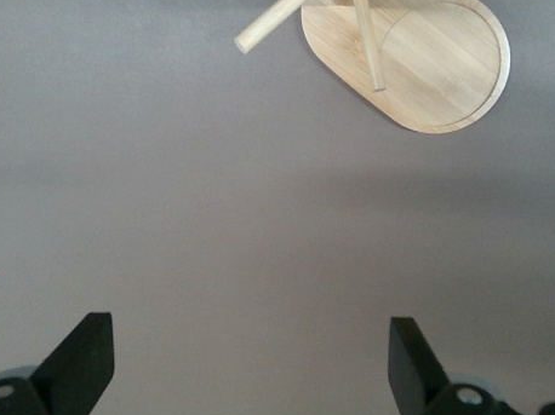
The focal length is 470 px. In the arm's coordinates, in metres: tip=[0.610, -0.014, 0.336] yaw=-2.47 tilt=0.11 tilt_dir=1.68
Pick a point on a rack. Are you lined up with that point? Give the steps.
Rack: pixel (423, 51)
Going straight down, the gripper lands at: (290, 165)
Error right in the image ≈ 0.133 m
Error up in the image ≈ 0.115 m
Image right, in the arm's axes = (cos(yaw), sin(yaw)) = (cos(-2.47), sin(-2.47)) = (-0.783, -0.622)
Image up, in the arm's axes = (-sin(yaw), cos(yaw)) = (0.622, -0.783)
Move = error right · image right + error up · image up = 0.133 · (-0.783, -0.622) + 0.115 · (0.622, -0.783) = (-0.033, -0.173) m
Goal = tip + move = (0.610, -0.014) + (-0.033, -0.173) = (0.577, -0.187) m
Length of the move = √((-0.033)² + (-0.173)²) = 0.176 m
Lined up (within 0.02 m)? 0.176 ≥ 0.02, so no
